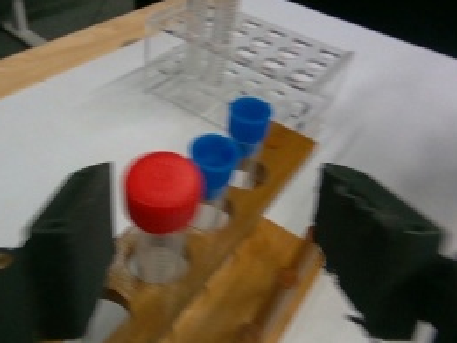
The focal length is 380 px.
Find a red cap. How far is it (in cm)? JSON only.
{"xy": [163, 182], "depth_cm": 9.7}
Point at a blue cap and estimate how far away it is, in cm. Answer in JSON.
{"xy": [214, 156], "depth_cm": 12.5}
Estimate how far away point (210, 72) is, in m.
0.312
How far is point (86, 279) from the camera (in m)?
0.077
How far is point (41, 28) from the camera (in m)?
1.812
